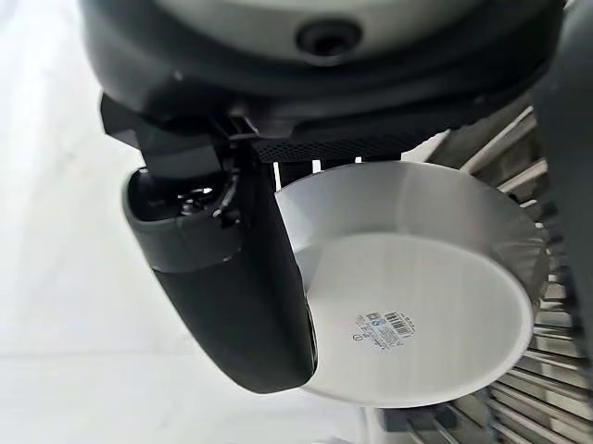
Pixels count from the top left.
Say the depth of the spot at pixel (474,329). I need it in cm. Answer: about 12.1 cm
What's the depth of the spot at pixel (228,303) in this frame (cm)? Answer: about 6.8 cm
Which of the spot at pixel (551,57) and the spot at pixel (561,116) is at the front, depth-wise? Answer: the spot at pixel (551,57)
